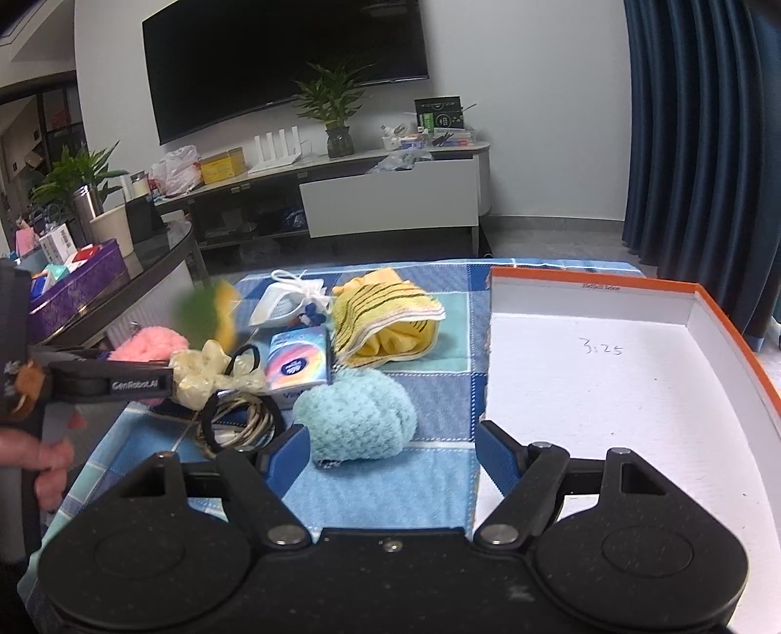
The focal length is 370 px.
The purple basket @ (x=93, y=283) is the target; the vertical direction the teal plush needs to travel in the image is up.
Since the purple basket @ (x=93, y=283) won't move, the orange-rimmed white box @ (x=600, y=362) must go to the left in the image to meet it.
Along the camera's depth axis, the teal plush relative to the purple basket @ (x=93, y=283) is closer.
